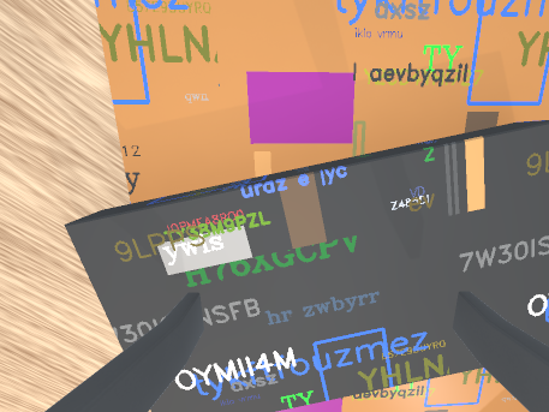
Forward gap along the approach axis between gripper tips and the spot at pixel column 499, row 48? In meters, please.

The spot at pixel column 499, row 48: 0.055 meters.

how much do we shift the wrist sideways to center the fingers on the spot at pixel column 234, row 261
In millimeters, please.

From here, 43 millimeters left.

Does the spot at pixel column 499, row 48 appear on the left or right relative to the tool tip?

My answer: right.

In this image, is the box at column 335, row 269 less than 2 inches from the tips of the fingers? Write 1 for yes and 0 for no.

1

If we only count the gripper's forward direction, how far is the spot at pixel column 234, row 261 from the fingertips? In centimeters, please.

Around 1.8 centimeters to go.

